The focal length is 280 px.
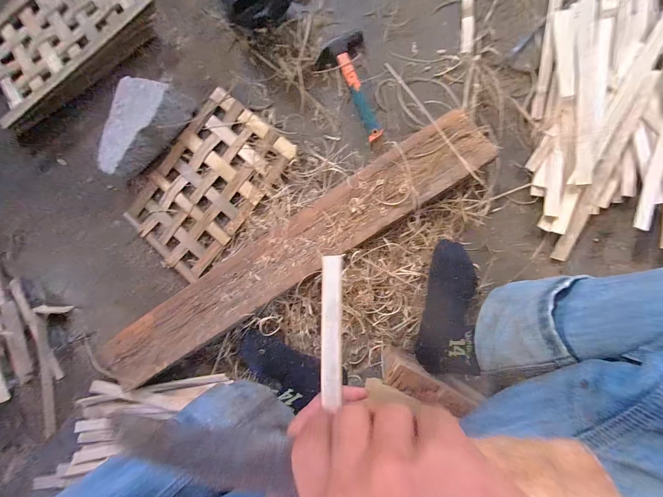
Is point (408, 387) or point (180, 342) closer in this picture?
point (408, 387)

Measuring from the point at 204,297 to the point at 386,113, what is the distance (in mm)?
501

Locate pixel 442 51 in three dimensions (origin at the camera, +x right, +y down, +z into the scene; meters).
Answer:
(0.210, -0.374, 0.537)

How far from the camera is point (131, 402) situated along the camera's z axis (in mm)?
586

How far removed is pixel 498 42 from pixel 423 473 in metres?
0.678

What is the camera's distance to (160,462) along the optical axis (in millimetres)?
354

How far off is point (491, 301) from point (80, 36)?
90.7 centimetres

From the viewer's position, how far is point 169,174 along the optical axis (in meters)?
0.606

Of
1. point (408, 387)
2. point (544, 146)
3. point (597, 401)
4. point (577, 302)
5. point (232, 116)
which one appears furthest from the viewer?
point (232, 116)

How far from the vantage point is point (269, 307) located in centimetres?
55.3

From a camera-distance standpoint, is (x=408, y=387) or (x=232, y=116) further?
(x=232, y=116)

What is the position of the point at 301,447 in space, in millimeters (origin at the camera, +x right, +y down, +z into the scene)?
(-16, 105, 149)

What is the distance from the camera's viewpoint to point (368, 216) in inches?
19.89

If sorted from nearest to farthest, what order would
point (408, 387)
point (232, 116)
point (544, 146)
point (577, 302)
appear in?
point (577, 302), point (408, 387), point (544, 146), point (232, 116)

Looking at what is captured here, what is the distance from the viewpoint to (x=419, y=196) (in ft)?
1.603

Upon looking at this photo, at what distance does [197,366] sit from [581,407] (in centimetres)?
60.8

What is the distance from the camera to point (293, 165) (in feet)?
1.844

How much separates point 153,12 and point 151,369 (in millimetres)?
721

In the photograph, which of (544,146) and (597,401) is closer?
(597,401)

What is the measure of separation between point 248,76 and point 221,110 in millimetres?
86

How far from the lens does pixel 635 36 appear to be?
483 mm

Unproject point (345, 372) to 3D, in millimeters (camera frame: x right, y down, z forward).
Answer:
(27, 238, 545)

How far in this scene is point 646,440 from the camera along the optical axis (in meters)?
0.198
